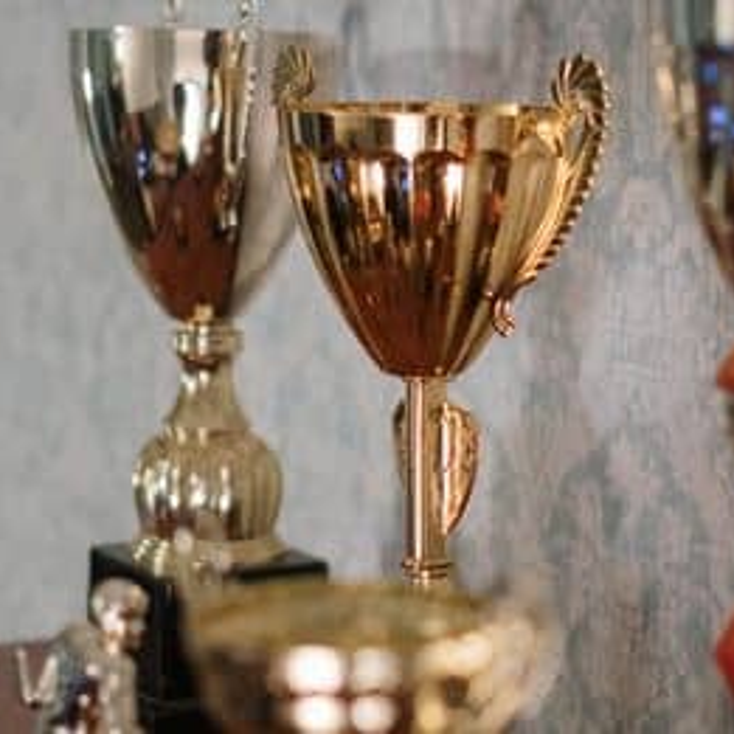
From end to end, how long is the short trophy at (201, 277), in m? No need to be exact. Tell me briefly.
Probably 0.4 m.
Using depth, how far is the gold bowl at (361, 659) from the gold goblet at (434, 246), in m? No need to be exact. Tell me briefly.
Best guess: 0.4 m.
